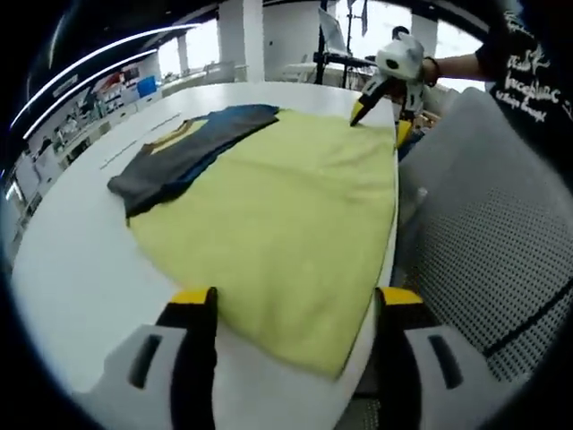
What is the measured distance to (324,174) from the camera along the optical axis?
214 millimetres

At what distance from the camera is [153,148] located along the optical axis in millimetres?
279

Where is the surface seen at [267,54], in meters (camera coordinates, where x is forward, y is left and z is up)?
(3.646, 0.701, 4.110)

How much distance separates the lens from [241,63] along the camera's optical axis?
10.226 feet

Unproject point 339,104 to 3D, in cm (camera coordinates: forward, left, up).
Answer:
(43.4, -12.1, 28.3)

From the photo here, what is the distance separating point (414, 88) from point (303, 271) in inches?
12.62

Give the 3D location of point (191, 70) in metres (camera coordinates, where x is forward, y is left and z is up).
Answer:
(3.416, 2.738, 3.755)

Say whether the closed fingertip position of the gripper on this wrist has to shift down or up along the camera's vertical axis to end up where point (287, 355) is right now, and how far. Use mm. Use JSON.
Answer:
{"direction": "down", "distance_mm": 39}

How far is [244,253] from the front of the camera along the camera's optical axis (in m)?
0.144

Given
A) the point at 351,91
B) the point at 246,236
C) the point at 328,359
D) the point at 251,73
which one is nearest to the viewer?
the point at 328,359

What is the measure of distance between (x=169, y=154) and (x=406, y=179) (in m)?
0.353

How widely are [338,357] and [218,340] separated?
8.0 centimetres

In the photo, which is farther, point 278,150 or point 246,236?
point 278,150

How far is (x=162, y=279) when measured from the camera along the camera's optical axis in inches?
4.87

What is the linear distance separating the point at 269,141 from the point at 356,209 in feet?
0.558

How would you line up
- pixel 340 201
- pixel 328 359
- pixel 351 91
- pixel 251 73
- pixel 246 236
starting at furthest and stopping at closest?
pixel 251 73 > pixel 351 91 > pixel 340 201 > pixel 246 236 > pixel 328 359

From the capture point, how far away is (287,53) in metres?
3.497

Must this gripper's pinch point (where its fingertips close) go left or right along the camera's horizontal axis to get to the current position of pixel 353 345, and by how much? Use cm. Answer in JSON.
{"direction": "right", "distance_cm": 4.2}

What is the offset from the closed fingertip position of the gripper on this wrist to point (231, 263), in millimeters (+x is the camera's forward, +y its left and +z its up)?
(13, 46, 10)

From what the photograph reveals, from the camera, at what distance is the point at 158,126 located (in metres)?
0.391

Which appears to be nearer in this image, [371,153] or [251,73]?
[371,153]

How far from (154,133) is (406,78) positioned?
555 millimetres

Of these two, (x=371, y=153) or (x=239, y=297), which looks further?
(x=371, y=153)

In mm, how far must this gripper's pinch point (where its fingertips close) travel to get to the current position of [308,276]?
16

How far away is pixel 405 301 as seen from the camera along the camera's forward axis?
0.083 m

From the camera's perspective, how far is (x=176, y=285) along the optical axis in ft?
0.399

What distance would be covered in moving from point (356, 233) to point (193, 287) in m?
0.141
